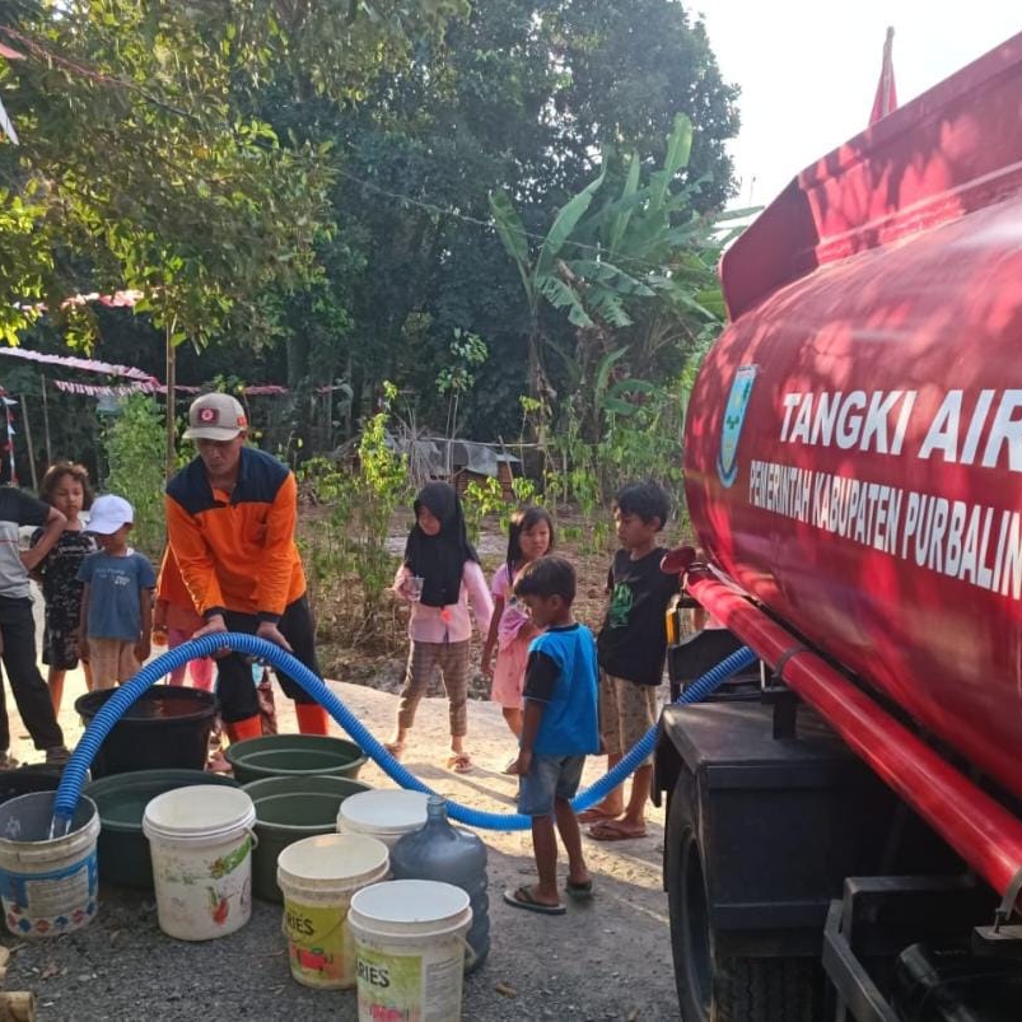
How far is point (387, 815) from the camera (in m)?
3.904
